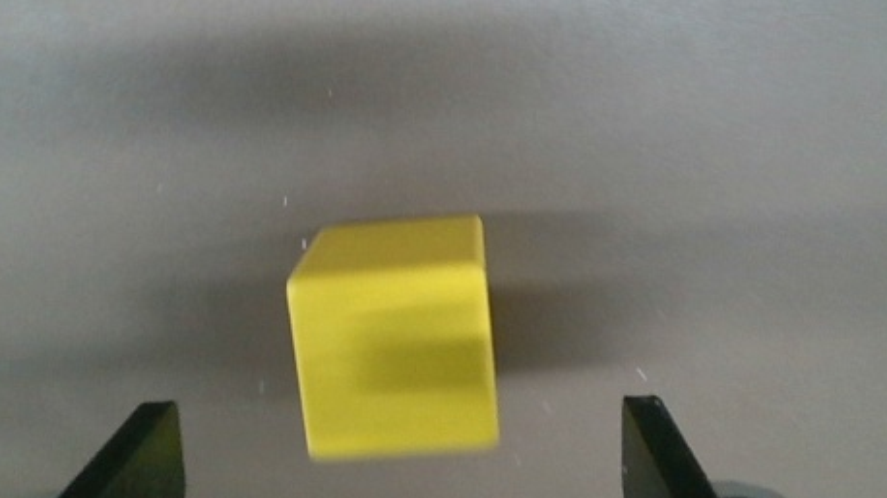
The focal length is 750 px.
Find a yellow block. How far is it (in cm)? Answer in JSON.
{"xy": [390, 309], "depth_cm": 16.8}
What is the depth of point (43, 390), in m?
0.235
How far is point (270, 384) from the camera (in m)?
0.232
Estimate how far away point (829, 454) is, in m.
0.231
